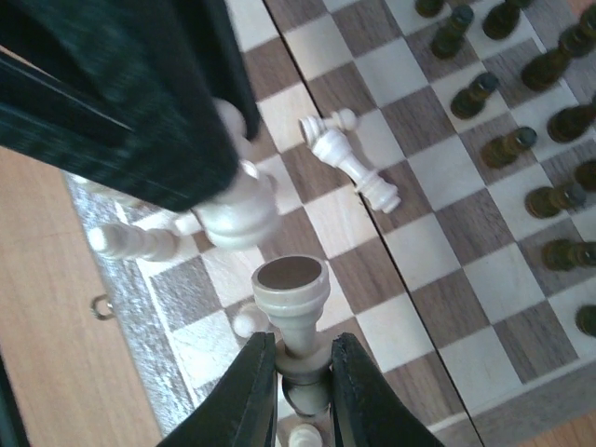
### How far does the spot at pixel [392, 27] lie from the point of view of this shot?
Roughly 7.7 inches from the viewpoint.

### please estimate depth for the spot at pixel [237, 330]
The spot at pixel [237, 330] sits about 6.2 inches away.

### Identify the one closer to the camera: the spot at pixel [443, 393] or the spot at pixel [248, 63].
Looks like the spot at pixel [443, 393].

